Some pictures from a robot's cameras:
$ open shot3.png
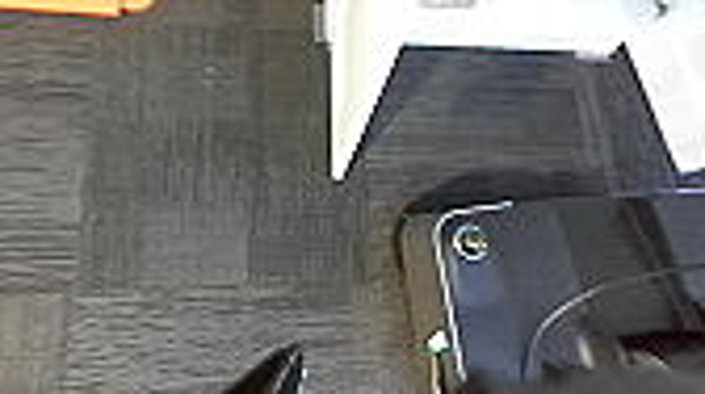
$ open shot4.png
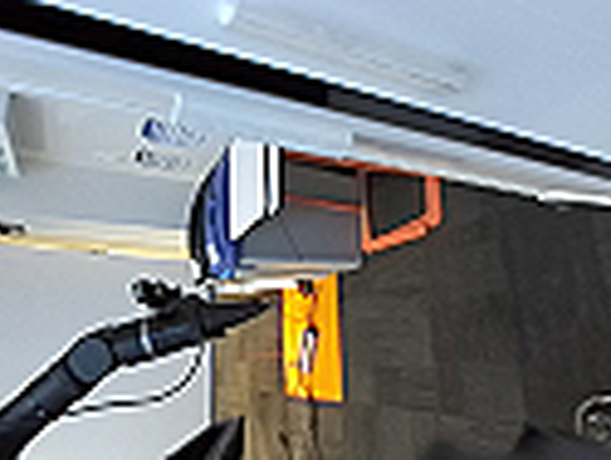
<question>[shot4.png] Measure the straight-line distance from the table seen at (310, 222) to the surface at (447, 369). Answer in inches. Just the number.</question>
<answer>31.6</answer>
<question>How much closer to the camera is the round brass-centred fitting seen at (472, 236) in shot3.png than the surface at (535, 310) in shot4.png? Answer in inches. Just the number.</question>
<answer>24.4</answer>
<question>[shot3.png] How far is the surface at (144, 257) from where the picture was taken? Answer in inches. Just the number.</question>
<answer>30.2</answer>
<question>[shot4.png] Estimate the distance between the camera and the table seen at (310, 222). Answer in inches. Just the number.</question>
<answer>73.5</answer>
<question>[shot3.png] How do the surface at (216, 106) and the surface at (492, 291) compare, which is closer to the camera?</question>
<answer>surface at (492, 291)</answer>
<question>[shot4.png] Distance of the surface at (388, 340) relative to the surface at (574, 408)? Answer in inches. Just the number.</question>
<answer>30.6</answer>
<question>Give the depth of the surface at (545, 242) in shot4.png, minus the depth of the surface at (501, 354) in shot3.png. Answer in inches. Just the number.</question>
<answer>26.2</answer>
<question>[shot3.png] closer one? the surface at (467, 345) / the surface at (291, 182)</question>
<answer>surface at (467, 345)</answer>
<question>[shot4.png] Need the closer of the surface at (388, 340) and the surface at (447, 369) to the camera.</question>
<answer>surface at (447, 369)</answer>
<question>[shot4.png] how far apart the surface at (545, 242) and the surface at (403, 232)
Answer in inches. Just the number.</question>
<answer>24.8</answer>
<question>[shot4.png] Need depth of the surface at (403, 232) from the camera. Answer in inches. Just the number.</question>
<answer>69.9</answer>
